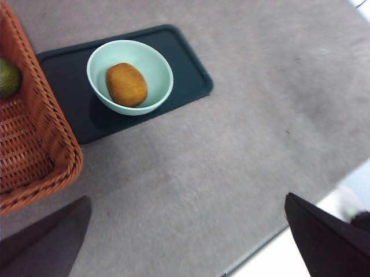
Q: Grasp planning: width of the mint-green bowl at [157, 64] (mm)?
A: 127 millimetres
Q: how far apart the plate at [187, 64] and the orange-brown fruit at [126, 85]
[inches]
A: It comes to 6.1 inches.
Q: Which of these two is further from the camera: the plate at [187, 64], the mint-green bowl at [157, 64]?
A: The plate is the farther one.
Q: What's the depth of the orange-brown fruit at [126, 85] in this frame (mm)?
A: It's about 385 millimetres away.
